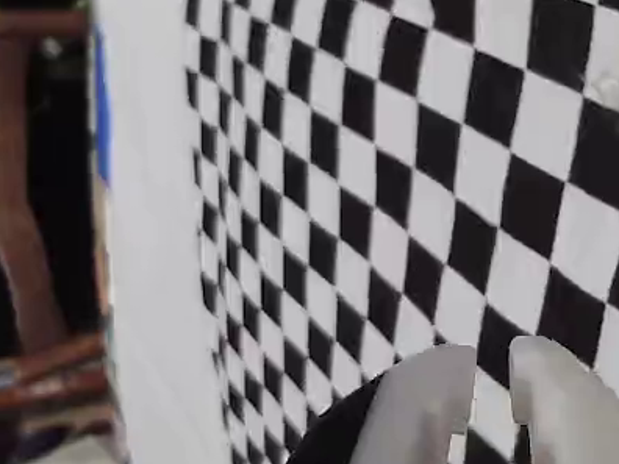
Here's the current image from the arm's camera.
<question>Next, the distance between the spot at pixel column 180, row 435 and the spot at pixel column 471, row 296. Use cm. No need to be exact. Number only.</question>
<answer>36</answer>
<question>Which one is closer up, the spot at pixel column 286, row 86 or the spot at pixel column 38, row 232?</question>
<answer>spot at pixel column 286, row 86</answer>
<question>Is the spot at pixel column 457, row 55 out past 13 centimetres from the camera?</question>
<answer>yes</answer>
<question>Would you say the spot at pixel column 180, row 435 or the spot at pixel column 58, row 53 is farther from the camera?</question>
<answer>spot at pixel column 58, row 53</answer>
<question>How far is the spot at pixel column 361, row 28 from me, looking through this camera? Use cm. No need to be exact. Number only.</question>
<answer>25</answer>
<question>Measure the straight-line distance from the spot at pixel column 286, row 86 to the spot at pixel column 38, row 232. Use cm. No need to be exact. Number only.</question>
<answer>59</answer>
